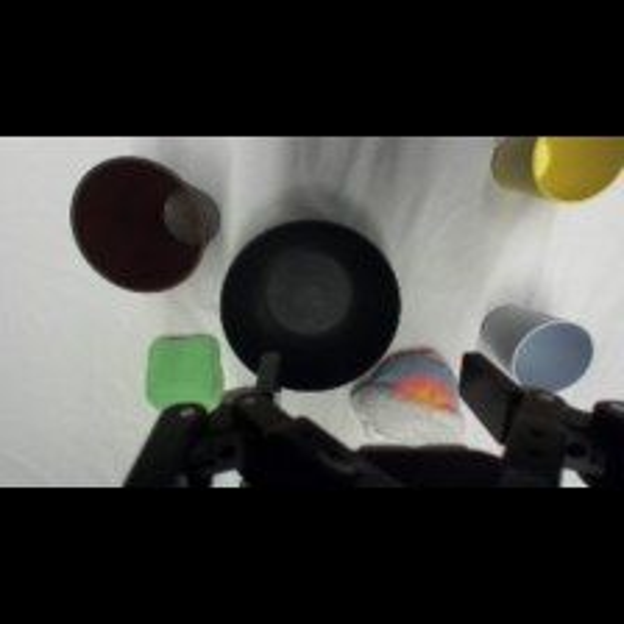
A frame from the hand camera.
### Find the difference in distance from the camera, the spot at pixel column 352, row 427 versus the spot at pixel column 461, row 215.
85 millimeters.

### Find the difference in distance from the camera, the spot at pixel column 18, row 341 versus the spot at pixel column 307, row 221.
85 millimeters.

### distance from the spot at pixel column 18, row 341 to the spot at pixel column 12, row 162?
Just about 201 millimeters.

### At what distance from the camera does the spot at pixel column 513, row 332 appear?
The camera is 343 millimeters from the spot at pixel column 513, row 332.

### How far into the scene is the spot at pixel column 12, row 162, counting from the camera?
Maybe 341 millimeters.

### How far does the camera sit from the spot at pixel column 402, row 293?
The depth is 389 millimeters.

